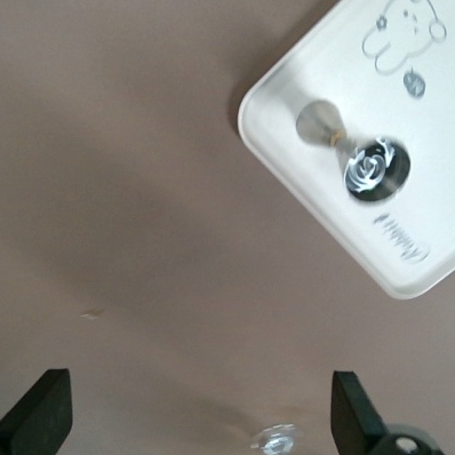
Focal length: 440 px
Along the gripper's pointing direction, would the jigger seen at (376, 167) lie beyond a 20 cm advance? Write 1 for yes and 0 for no.
0

Homework: in the wrist camera image, how far above or below the gripper axis is the jigger seen at (376, 167)? Measure in cm. No need to be exact.
9 cm up

I'm aiming for the jigger seen at (376, 167): left or right from here?
Right

